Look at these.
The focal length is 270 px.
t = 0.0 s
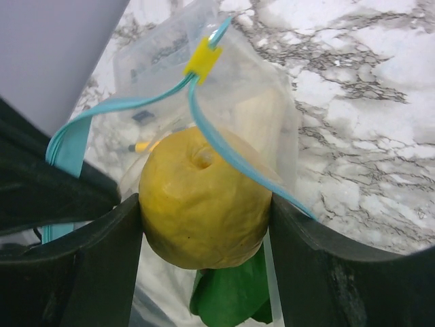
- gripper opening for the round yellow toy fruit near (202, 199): 3 inches.
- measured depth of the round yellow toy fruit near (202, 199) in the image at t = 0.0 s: 4 inches.
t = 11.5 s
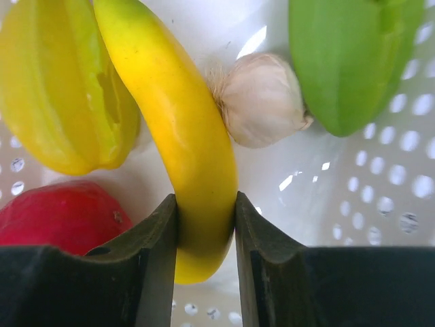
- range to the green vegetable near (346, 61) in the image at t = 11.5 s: 4 inches.
